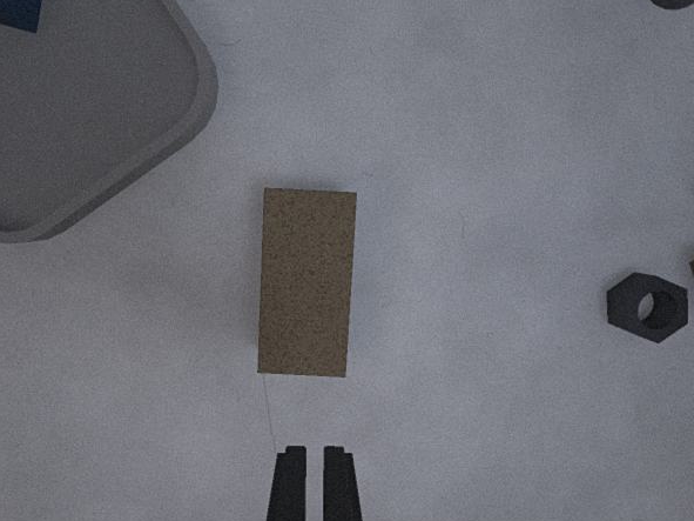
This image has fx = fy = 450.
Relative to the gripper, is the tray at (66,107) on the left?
Yes

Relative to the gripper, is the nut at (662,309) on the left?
No

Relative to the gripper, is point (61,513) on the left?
Yes

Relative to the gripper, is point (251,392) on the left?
Yes

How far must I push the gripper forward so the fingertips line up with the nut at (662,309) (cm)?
11.8

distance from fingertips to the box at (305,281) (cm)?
10.1

